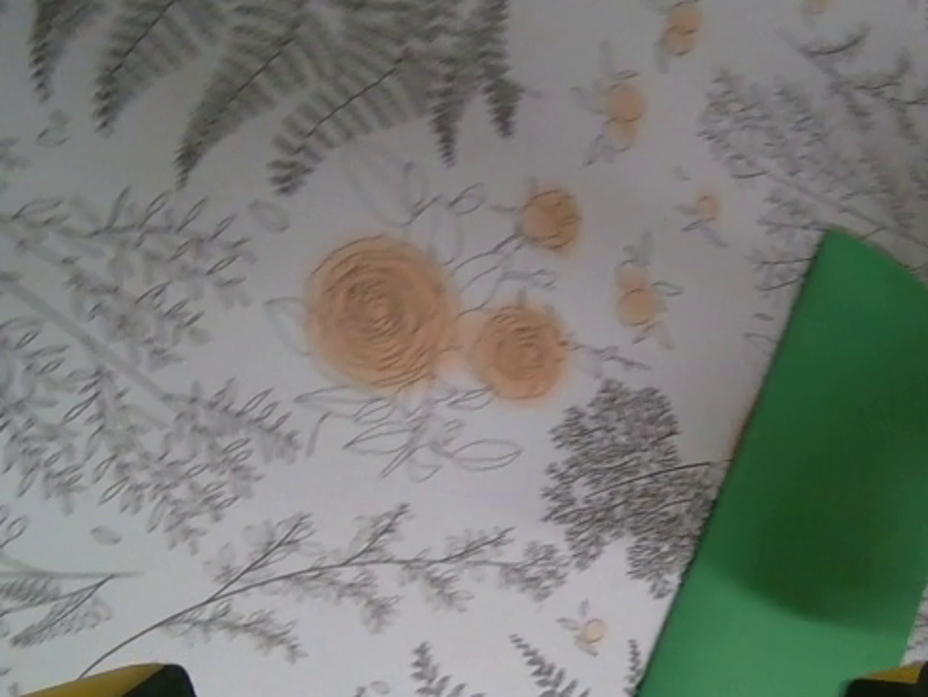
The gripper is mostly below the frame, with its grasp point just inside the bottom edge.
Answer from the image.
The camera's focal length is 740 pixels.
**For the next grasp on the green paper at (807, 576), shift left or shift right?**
right

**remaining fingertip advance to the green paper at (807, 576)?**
0.152 m

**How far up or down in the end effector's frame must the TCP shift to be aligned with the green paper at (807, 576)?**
down: 0.098 m

